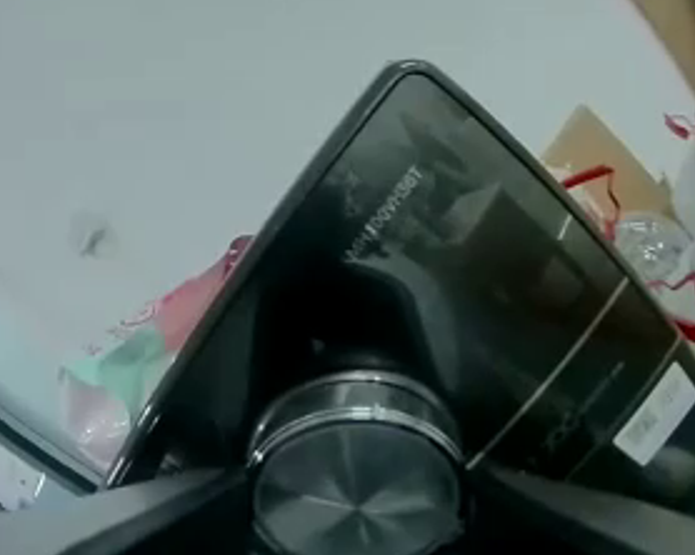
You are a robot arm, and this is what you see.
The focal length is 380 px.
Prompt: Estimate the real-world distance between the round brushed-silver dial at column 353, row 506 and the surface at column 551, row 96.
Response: roughly 0.944 meters

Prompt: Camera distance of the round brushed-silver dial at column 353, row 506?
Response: roughly 0.090 meters

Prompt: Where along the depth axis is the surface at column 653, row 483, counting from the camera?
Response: roughly 0.121 meters

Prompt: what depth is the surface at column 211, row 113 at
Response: roughly 0.747 meters

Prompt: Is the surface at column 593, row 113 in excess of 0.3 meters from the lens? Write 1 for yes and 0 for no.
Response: 1

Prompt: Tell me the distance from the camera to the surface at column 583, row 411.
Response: roughly 0.108 meters

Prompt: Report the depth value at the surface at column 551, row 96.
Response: roughly 0.758 meters

